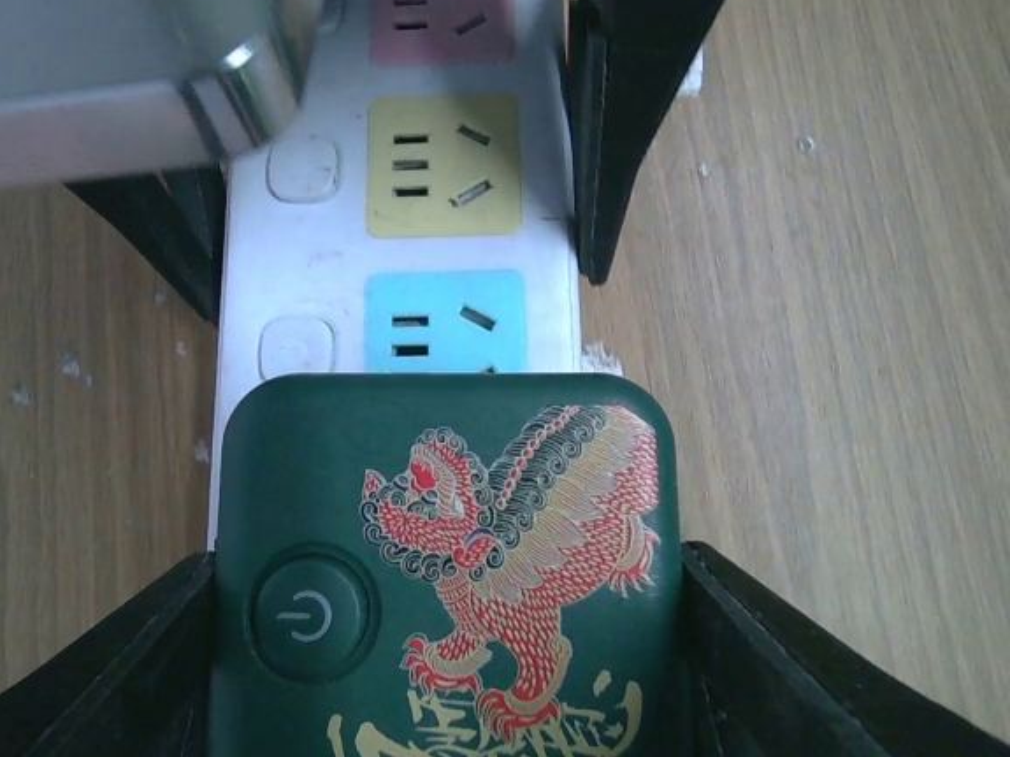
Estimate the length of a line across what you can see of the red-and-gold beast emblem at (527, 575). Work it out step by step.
True size: about 2.8 cm
Edge pixels: (503, 452), (555, 715)
Size in pixels = sqrt((555 - 503)^2 + (715 - 452)^2) = 268 px
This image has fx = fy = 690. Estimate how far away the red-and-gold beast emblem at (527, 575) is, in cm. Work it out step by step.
Distance from the camera = focal length * true size / size in pixels = 690 * 2.8 / 268 = 7.2 cm
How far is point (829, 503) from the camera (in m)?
0.162
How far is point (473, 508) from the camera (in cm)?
7.5
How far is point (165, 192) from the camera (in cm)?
14.0
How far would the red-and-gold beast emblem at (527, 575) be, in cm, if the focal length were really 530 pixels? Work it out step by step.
Distance from the camera = focal length * true size / size in pixels = 530 * 2.8 / 268 = 5.5 cm
